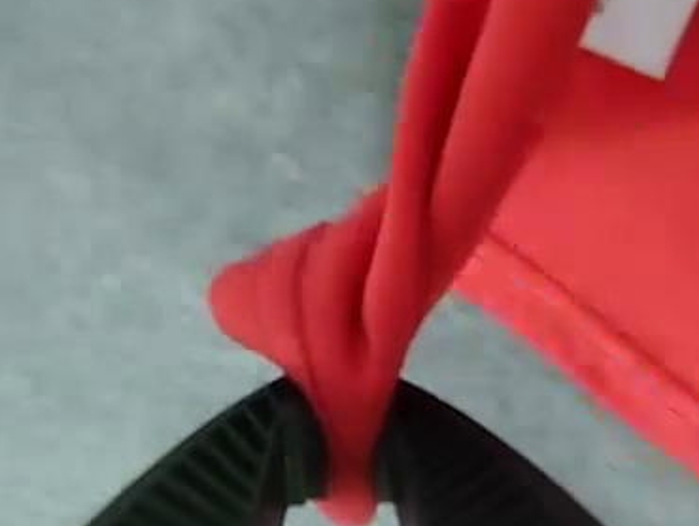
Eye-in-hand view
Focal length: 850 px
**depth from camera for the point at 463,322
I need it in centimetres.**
24.6

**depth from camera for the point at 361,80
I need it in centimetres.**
24.9

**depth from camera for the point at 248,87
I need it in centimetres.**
26.9

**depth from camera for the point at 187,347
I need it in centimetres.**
29.9

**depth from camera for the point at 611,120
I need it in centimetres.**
21.6

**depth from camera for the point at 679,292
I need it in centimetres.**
21.6

